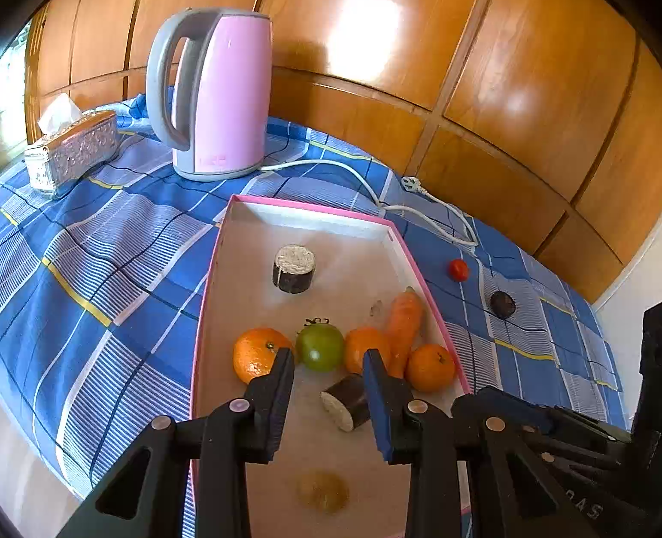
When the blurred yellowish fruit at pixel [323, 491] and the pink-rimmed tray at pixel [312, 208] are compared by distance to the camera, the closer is the blurred yellowish fruit.
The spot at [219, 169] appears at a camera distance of 12.1 inches.
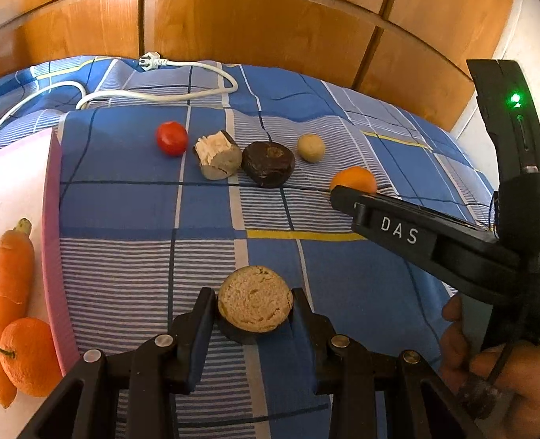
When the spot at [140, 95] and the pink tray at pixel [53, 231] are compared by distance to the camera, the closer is the pink tray at pixel [53, 231].
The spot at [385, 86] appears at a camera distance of 16.1 inches.
